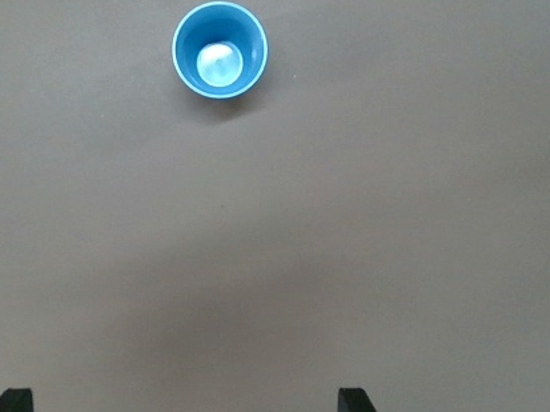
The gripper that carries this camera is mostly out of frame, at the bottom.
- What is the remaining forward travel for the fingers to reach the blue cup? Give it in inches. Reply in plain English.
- The remaining forward travel before the fingers are even with the blue cup is 14.8 inches.
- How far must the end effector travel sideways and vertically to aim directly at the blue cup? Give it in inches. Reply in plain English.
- In the plane perpendicular to the gripper's axis, the tool must move to align with the blue cup by 0.4 inches right and 7.4 inches up.
